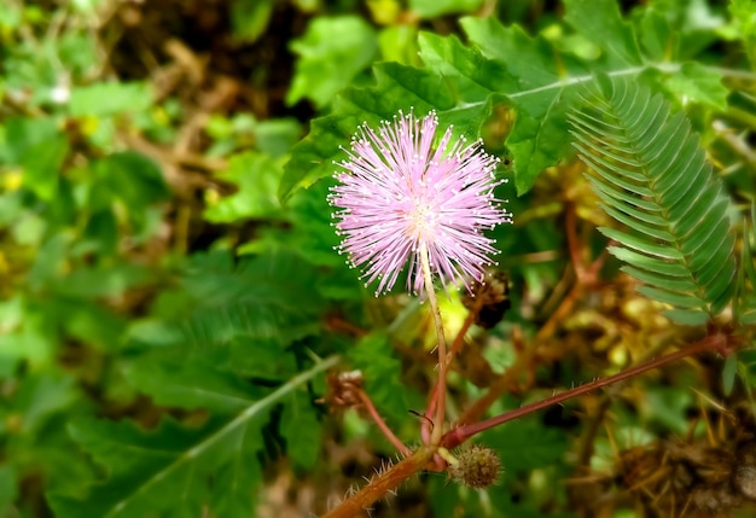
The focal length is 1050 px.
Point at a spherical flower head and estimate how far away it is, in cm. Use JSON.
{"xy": [416, 203], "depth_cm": 12.1}
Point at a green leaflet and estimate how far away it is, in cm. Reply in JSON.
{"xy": [658, 198], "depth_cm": 12.0}
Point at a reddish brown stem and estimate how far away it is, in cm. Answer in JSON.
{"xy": [581, 390], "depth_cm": 11.0}
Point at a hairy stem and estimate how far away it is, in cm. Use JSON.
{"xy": [442, 351], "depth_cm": 11.2}
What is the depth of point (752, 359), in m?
0.12
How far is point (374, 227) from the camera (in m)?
0.12
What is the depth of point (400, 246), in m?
0.12
